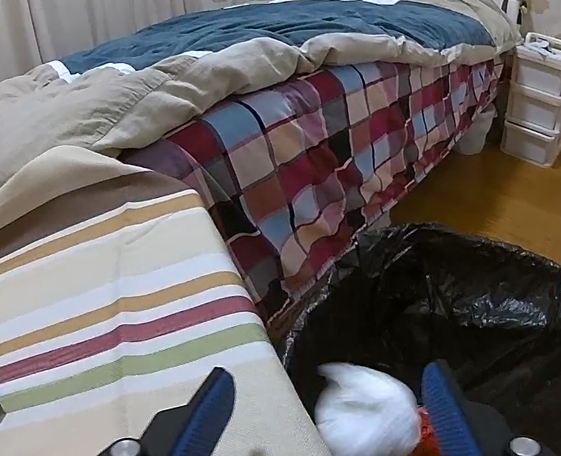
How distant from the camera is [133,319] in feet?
0.604

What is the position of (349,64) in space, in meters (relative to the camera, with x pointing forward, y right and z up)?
(0.642, 0.115, 0.296)

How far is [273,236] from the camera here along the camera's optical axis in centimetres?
56.8

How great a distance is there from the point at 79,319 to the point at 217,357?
0.296ft

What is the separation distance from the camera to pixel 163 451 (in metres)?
0.071

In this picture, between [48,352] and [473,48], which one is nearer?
[48,352]

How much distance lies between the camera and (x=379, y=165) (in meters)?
0.776

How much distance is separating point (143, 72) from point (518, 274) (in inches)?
17.56

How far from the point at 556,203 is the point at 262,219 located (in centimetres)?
127.8

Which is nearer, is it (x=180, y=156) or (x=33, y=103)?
(x=180, y=156)

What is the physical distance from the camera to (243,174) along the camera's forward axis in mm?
498

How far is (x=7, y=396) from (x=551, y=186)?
1.733 metres

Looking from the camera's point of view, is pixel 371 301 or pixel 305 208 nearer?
pixel 371 301

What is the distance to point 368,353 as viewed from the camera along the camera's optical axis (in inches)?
12.34

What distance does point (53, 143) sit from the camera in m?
0.351

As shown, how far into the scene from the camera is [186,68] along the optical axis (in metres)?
0.426

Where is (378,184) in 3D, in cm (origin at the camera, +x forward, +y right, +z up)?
(77.5, 19.8, 9.1)

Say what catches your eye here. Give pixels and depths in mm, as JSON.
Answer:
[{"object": "black-lined bin", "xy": [481, 295], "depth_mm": 296}, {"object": "blurred white wad", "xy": [368, 422], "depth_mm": 211}, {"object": "table", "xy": [84, 295], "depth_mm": 205}]
